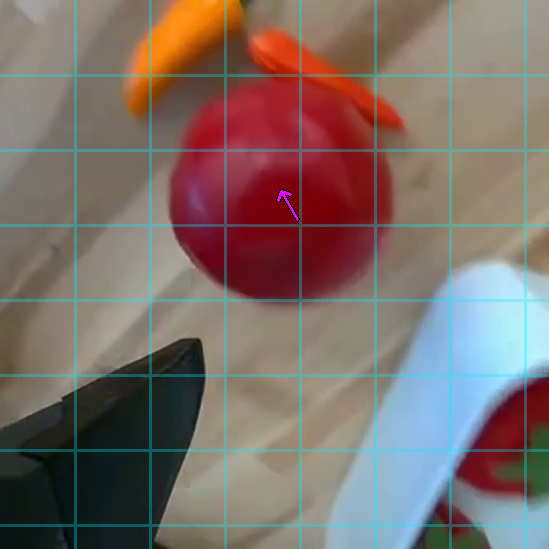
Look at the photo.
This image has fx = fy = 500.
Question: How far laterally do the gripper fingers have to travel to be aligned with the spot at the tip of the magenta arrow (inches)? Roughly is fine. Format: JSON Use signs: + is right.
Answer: {"right_in": -1}

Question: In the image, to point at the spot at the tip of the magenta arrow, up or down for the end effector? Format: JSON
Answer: {"result": "up"}

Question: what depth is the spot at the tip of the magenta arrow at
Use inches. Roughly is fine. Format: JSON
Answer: {"result_in": 5}

